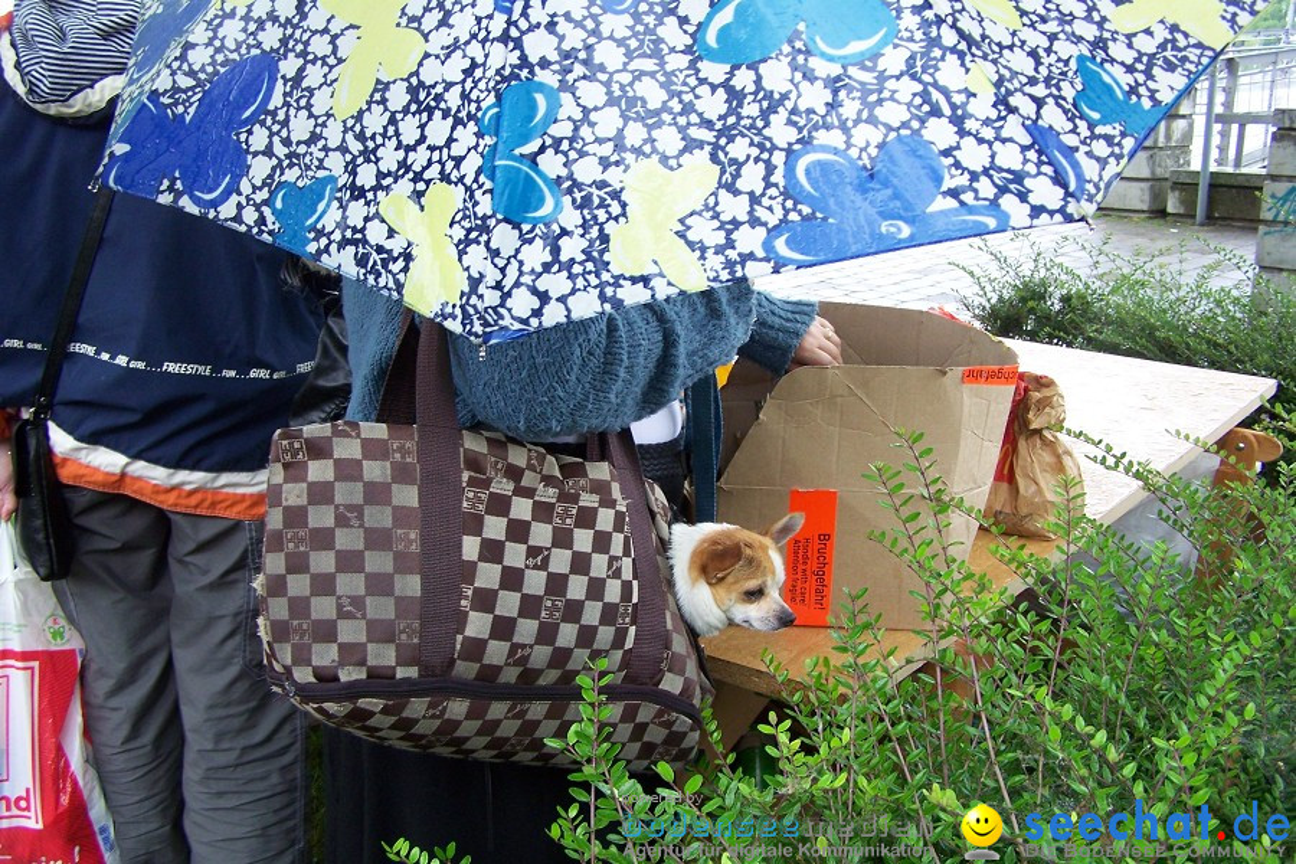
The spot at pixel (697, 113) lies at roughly 1.39 m from the camera.
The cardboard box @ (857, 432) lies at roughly 1.83 m from the camera.
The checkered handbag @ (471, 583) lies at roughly 1.63 m from the camera.
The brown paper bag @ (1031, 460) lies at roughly 2.03 m from the camera.
